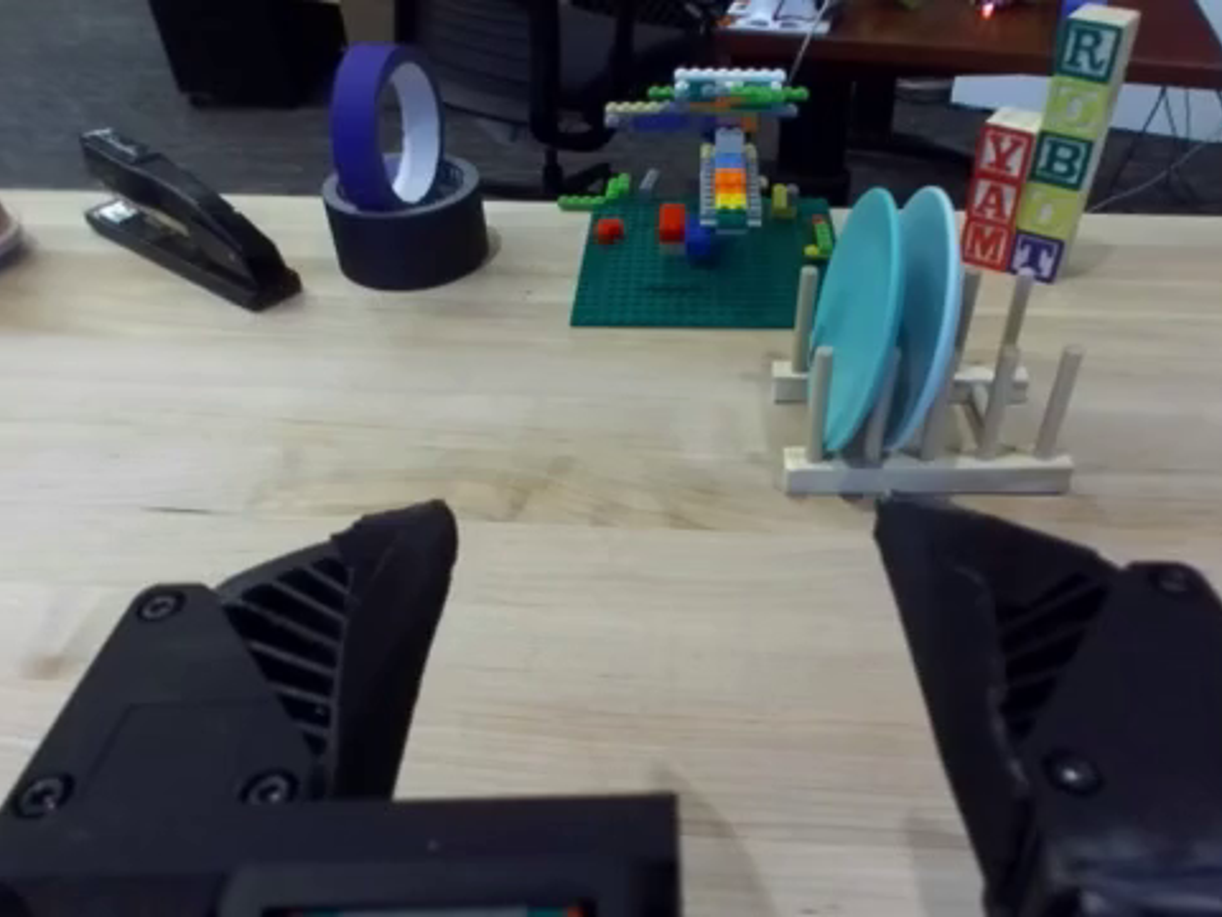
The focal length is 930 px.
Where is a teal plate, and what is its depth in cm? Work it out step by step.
Location: (861, 294)
Edges: (831, 450), (883, 192)
Apparent size = sqrt((883 - 831)^2 + (450 - 192)^2) = 263 px
True size ≈ 10.9 cm
Distance from the camera = focal length * true size / apparent size = 930 * 10.9 / 263 = 38.5 cm
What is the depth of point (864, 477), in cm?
41.2
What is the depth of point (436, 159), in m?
0.574
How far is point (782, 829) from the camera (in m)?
0.299
